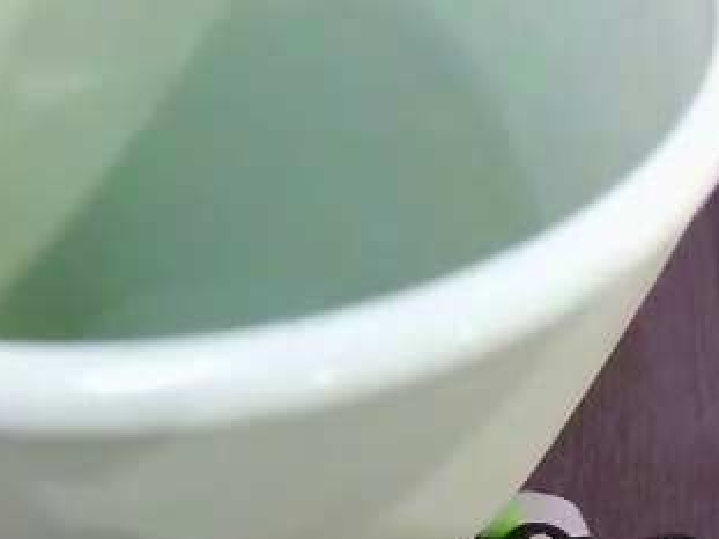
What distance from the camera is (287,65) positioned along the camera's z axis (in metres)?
0.117

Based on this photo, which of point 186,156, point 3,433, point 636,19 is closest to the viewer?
point 3,433

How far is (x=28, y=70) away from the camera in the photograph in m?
0.105

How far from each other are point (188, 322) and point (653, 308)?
0.145 meters

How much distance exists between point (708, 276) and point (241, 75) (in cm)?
17.4

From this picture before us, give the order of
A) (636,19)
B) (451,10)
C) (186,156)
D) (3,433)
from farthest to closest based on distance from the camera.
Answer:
(186,156) > (451,10) > (636,19) > (3,433)

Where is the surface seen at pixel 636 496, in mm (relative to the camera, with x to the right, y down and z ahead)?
(69, 56, 194)

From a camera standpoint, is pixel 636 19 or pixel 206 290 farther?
pixel 206 290

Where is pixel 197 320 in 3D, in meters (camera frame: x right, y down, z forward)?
(-0.028, 0.009, 0.142)

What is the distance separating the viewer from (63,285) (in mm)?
126

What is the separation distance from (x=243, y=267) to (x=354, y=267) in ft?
0.062

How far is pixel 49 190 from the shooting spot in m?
0.116

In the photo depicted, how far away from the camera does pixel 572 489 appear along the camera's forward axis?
0.196 metres

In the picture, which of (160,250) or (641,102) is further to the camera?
(160,250)

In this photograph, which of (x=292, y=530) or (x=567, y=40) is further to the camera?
(x=567, y=40)

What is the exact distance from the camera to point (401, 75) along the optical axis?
0.366 ft

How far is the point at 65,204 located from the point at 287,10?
1.73 inches

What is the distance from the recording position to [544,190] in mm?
100

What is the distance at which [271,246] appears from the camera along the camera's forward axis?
136mm

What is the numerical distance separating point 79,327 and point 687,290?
17.6 cm

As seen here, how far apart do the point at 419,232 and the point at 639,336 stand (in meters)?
0.125

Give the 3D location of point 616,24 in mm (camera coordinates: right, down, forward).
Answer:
(27, -24, 80)

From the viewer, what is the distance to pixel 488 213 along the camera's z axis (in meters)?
0.112
